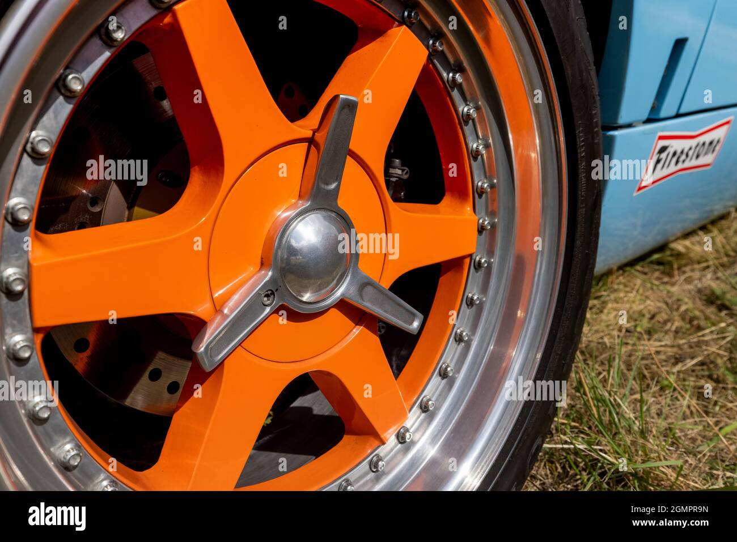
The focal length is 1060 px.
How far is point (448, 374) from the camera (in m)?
0.87
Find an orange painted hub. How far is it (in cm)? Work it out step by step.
Position in the image: (249, 248)
Endpoints: (286, 146), (287, 360)
Apparent size = √((287 - 286)² + (360 - 146)²) = 214 px
True size ≈ 14.9 cm
Depth = focal length × true size / apparent size = 1060 × 14.9 / 214 = 73.8 cm
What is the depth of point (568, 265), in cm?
88.9
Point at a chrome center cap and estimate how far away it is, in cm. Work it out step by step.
Position in the image: (314, 255)
Endpoints: (304, 301), (325, 209)
Apparent size = √((325 - 304)² + (301 - 209)²) = 94 px
True size ≈ 6.6 cm
Depth = focal length × true size / apparent size = 1060 × 6.6 / 94 = 74.4 cm
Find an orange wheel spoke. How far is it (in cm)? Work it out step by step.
Position in the image: (118, 273)
Endpoints: (30, 281), (206, 264)
Apparent size = √((206 - 30)² + (281 - 264)²) = 177 px
True size ≈ 11.1 cm
Depth = focal length × true size / apparent size = 1060 × 11.1 / 177 = 66.5 cm
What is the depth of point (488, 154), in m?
0.84
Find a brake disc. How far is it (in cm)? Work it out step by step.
Position in the image: (96, 203)
Endpoints: (117, 65), (132, 406)
Apparent size = √((132 - 117)² + (406 - 65)²) = 341 px
True size ≈ 25.8 cm
Depth = focal length × true size / apparent size = 1060 × 25.8 / 341 = 80.2 cm
